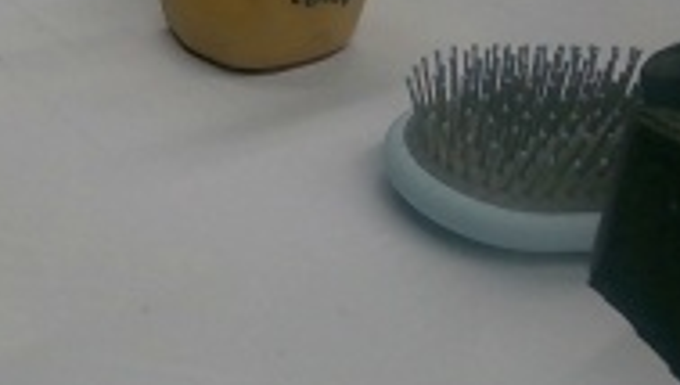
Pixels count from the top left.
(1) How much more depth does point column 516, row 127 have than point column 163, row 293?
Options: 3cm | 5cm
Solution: 5cm
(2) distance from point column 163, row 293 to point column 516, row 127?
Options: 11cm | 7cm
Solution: 11cm
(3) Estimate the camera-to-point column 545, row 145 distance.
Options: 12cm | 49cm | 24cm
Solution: 24cm
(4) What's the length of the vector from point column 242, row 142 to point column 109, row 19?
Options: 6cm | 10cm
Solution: 10cm
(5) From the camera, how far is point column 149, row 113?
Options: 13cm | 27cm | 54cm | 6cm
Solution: 27cm
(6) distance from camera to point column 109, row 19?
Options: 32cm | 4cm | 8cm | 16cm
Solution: 32cm
